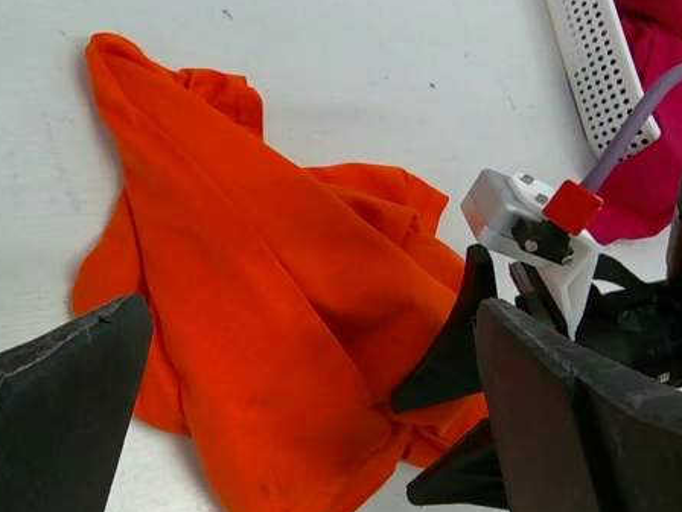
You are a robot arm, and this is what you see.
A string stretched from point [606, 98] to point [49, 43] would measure 54.4 centimetres.
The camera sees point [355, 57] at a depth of 51.6 centimetres.
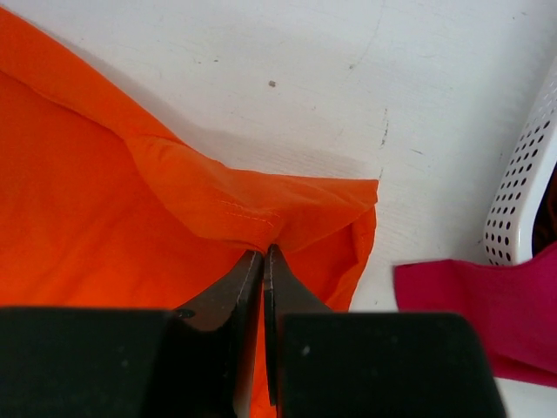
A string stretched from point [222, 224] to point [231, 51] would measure 20.2 centimetres.
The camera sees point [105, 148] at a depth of 30.7 centimetres.
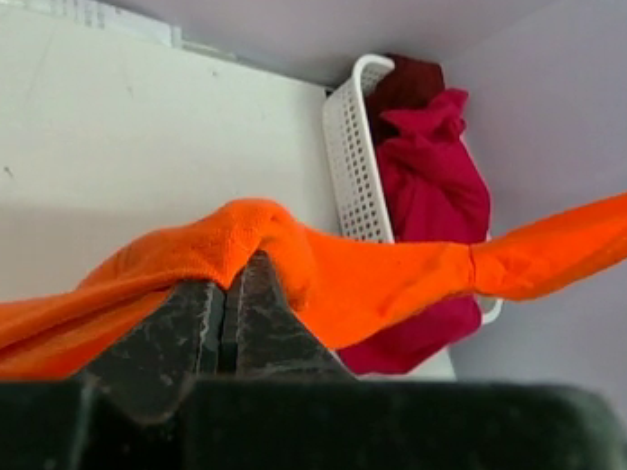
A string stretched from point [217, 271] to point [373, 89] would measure 87.3 centimetres.
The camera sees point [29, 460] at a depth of 3.3 centimetres.
